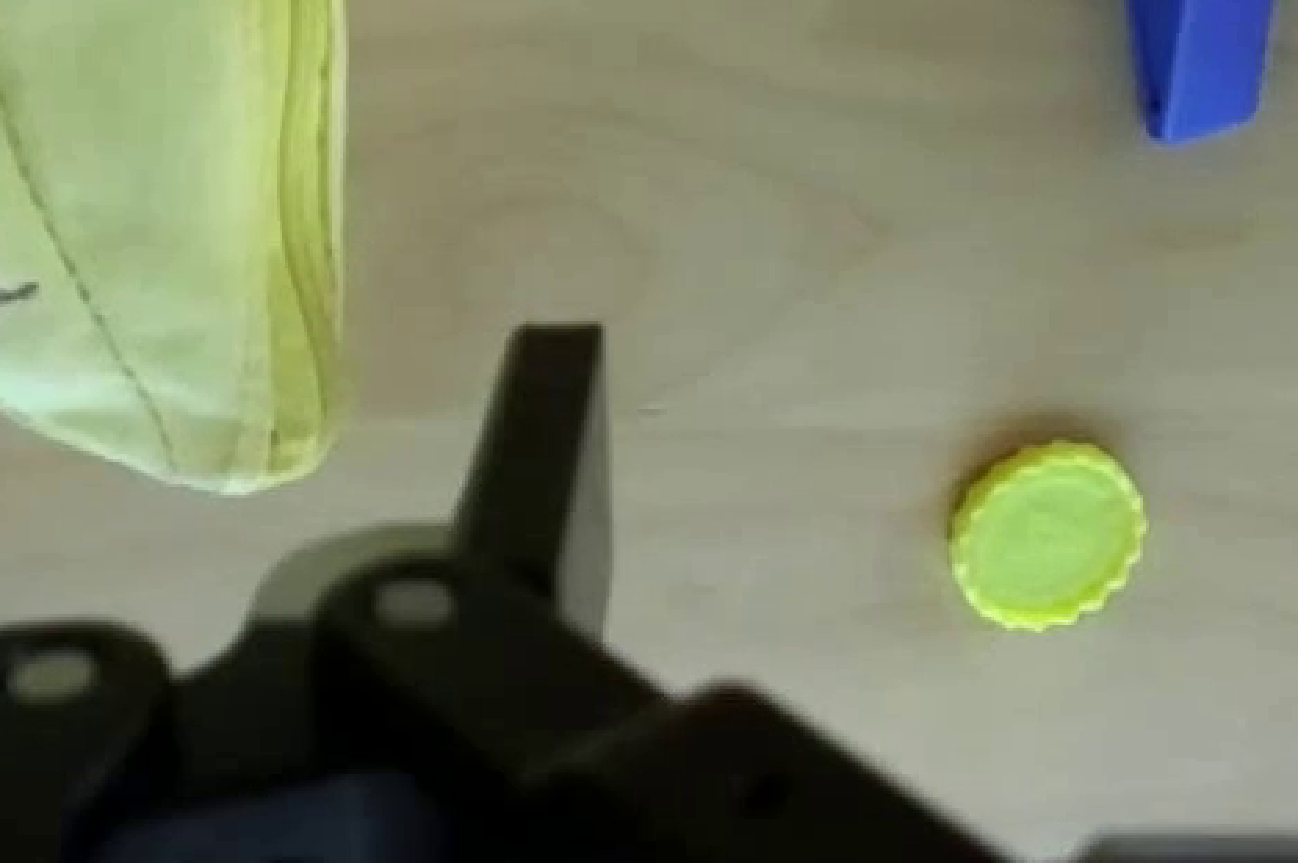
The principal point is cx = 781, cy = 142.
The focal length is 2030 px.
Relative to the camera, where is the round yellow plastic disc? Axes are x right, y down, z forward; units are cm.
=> (4.1, 6.1, 31.7)
